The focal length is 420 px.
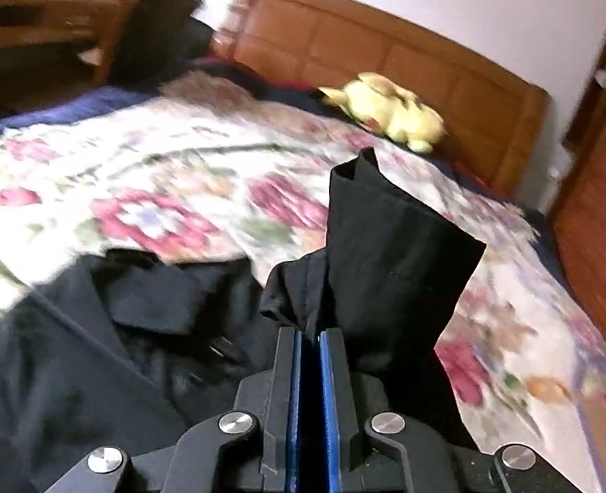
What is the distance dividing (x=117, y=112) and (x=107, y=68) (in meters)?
0.262

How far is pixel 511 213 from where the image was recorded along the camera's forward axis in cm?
141.1

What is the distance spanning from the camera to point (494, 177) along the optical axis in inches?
63.64

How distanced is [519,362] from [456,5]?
150.5 cm

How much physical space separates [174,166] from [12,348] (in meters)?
0.531

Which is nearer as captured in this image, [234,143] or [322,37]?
[234,143]

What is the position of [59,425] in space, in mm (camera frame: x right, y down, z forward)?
(-192, 142, 274)

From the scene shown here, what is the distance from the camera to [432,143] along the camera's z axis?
4.737 feet

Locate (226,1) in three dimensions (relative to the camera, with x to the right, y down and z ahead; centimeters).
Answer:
(-34.6, -108.4, 164.3)

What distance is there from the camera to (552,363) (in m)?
0.590

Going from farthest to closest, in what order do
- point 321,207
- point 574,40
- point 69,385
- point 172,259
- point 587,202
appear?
point 574,40
point 587,202
point 321,207
point 172,259
point 69,385

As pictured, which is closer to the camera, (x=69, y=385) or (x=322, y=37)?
(x=69, y=385)

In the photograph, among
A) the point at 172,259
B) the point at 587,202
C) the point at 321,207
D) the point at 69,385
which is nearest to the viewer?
the point at 69,385

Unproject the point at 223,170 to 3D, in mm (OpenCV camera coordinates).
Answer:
(-162, -154, 843)

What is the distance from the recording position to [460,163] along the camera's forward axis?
1.615 metres

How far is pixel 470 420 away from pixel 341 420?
46.5cm

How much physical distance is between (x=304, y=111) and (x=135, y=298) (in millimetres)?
1127

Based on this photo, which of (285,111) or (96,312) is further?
(285,111)

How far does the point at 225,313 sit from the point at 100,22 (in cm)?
154.5

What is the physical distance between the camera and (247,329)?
0.457m

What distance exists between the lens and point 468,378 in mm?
531

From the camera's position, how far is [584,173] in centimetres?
123.2

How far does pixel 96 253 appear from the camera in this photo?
0.433 m
